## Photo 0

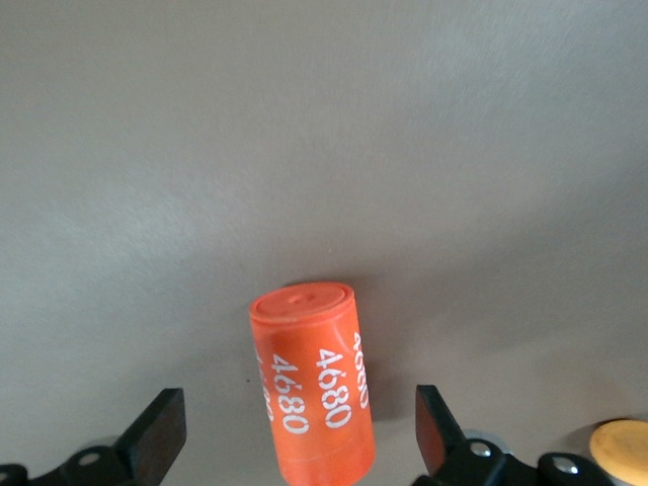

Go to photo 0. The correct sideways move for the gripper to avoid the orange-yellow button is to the left.
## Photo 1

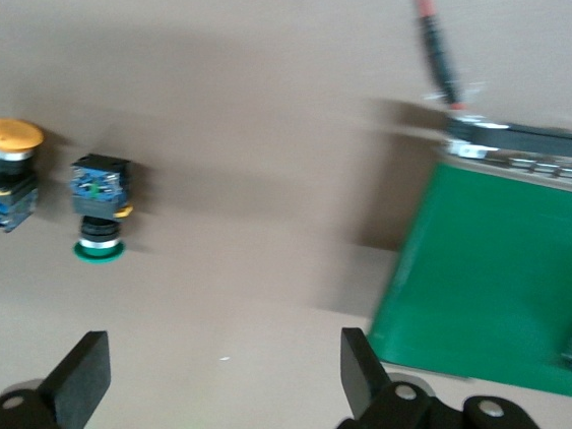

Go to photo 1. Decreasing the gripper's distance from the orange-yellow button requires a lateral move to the left.
